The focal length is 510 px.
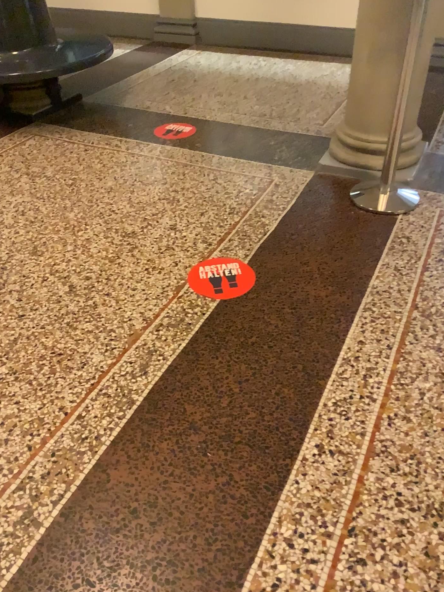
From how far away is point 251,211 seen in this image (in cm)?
265

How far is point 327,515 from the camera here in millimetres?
1373

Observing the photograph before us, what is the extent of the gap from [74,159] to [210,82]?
5.83 feet

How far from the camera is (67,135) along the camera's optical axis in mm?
3544

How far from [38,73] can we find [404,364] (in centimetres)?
294

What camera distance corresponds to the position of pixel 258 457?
4.97 ft

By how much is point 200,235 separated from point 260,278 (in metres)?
0.45

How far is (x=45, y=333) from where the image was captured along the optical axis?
6.40ft

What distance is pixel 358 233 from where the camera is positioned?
8.07 feet

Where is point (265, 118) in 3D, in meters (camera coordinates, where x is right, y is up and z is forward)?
(0.32, 1.31, 3.73)

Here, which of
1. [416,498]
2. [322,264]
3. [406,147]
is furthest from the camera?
[406,147]

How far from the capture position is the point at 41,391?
68.1 inches

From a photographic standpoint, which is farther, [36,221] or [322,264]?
[36,221]

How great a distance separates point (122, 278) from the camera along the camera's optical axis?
2.22 meters

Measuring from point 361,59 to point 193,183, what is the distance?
3.63 feet

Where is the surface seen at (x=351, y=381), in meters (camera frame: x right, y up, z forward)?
(0.44, -0.29, 1.74)

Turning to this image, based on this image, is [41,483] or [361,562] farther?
[41,483]

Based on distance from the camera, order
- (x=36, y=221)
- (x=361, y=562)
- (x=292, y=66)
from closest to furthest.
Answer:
1. (x=361, y=562)
2. (x=36, y=221)
3. (x=292, y=66)

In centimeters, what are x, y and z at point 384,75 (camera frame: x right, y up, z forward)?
(83, 112, 256)

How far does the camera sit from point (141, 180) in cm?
295

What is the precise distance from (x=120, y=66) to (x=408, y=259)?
3825 mm

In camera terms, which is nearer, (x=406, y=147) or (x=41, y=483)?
(x=41, y=483)

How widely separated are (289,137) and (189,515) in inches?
105
